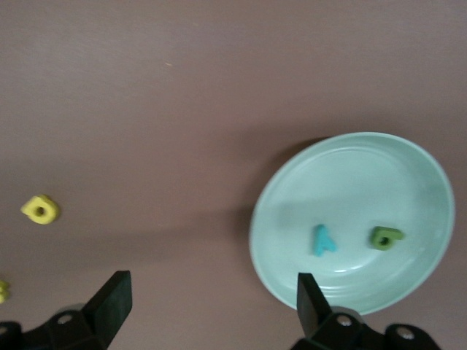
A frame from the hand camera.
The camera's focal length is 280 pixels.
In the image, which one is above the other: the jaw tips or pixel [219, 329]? The jaw tips.
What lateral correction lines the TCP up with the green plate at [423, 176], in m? Right by 0.192 meters.
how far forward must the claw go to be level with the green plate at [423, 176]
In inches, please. 4.3 inches.
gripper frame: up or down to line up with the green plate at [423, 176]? Up.
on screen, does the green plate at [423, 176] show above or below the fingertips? Above.
